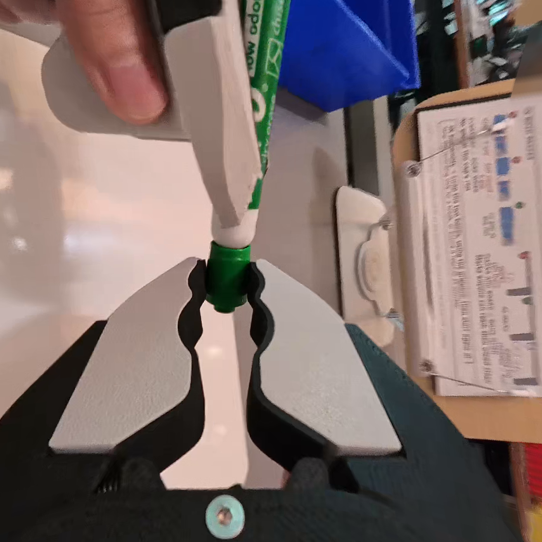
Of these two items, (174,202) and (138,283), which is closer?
(138,283)

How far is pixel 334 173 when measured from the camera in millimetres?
460

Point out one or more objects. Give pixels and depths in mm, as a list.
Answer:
- marker (266, 30): 101 mm

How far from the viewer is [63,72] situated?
88 millimetres

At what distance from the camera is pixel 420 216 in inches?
13.65

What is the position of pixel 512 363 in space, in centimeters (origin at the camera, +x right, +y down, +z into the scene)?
(22.2, 9.0, 34.8)

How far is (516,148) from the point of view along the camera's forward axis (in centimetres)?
35.2

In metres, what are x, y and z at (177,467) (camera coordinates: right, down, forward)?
(-0.068, 0.141, 0.223)

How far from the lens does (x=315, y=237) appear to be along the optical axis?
0.408m

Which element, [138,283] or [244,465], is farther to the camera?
[244,465]

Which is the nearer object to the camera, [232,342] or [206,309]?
[206,309]

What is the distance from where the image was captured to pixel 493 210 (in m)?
0.353

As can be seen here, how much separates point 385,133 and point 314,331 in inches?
24.12

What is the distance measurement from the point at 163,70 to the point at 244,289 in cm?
7.5

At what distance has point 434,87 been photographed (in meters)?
1.726

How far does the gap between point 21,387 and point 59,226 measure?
0.090 metres

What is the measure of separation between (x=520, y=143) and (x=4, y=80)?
413 mm

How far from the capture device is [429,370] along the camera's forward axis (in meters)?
0.343
